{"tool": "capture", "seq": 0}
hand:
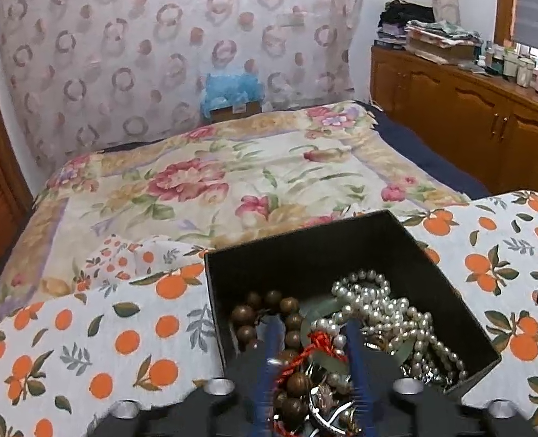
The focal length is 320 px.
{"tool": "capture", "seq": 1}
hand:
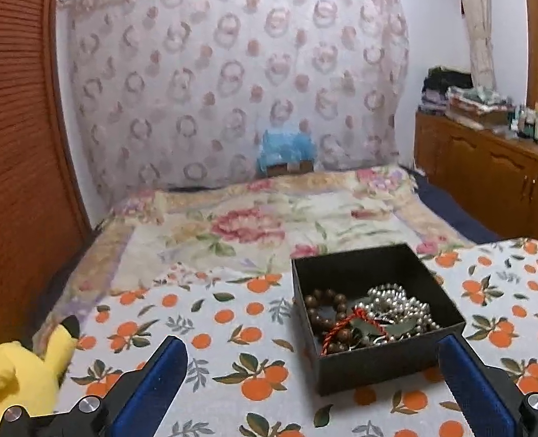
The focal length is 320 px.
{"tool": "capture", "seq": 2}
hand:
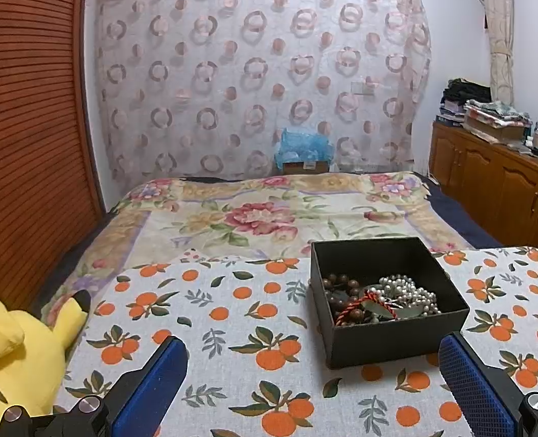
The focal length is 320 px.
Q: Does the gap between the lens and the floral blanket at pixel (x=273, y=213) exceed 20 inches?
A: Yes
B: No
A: A: Yes
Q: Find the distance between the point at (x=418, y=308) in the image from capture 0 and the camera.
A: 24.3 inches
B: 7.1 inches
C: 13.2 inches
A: B: 7.1 inches
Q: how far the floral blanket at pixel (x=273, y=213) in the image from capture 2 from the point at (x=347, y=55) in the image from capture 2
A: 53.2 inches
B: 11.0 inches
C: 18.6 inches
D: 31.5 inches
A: A: 53.2 inches
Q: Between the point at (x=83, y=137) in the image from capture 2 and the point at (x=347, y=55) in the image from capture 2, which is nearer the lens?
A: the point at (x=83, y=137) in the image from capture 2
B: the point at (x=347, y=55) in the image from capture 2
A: A: the point at (x=83, y=137) in the image from capture 2
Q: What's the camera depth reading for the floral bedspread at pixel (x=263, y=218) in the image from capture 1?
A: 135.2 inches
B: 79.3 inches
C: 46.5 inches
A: C: 46.5 inches
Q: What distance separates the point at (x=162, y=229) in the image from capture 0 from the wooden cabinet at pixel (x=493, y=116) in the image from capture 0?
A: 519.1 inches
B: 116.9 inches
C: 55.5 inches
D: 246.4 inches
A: C: 55.5 inches
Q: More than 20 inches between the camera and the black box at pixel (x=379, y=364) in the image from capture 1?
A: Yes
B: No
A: B: No
